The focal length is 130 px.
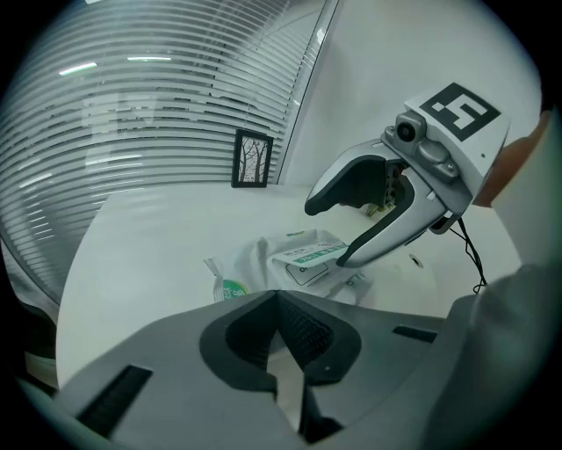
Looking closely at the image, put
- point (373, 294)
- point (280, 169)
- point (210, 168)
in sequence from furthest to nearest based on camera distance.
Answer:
point (280, 169) → point (210, 168) → point (373, 294)

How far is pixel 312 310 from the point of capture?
2.69 inches

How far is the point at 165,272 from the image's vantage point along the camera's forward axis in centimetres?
12.1

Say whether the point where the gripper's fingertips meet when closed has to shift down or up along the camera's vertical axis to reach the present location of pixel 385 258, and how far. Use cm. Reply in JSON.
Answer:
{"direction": "down", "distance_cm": 3.2}

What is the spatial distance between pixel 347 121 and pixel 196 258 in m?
0.762

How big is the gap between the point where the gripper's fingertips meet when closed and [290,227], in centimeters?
16.8

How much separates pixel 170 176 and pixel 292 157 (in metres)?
0.405

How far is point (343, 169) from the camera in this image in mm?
114

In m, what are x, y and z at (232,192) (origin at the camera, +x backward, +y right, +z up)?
(-0.332, -0.129, 0.088)

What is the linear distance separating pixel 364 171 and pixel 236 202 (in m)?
0.257

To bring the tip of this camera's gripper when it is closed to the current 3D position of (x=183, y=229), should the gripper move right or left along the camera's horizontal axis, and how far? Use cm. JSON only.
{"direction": "left", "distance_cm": 16.1}

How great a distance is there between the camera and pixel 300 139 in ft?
1.426

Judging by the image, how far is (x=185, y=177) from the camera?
306mm

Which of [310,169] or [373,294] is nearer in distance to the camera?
[373,294]

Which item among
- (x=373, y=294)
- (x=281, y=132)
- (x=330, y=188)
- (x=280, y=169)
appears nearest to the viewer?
(x=330, y=188)

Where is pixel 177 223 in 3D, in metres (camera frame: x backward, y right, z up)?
(-0.188, -0.171, 0.003)

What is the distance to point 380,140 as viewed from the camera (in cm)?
10.1

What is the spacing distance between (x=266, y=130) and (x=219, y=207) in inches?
12.05

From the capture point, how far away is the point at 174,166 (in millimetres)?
273

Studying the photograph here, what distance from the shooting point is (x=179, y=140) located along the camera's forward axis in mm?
248

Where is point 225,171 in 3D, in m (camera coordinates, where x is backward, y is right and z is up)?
(-0.368, -0.169, 0.162)

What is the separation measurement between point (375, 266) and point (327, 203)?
8.43 inches

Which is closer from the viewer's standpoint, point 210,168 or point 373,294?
point 373,294

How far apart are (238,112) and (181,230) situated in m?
0.345

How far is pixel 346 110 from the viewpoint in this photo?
458 mm

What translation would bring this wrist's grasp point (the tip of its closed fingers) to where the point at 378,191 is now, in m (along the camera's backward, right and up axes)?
(-0.017, 0.102, 0.092)
